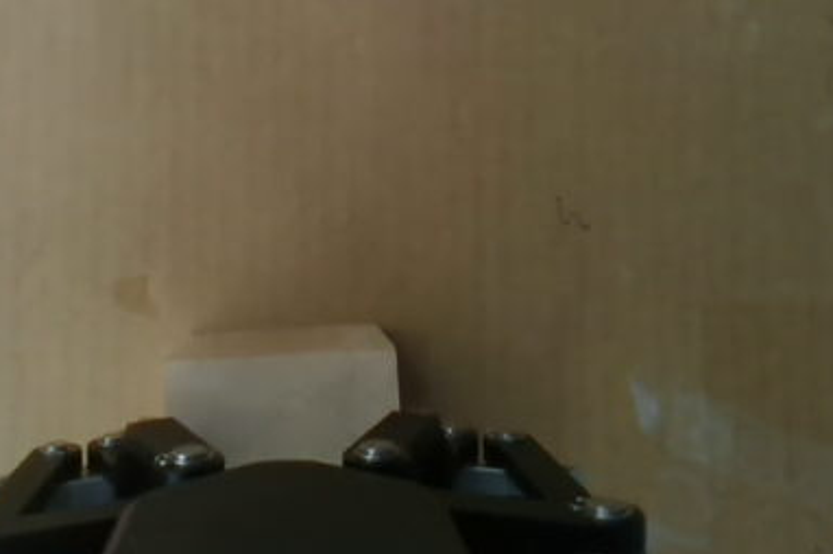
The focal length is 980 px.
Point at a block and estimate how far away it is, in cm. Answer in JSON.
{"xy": [278, 391], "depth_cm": 24.4}
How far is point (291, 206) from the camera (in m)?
0.308
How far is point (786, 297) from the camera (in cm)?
30.8
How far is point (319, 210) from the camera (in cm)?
30.7
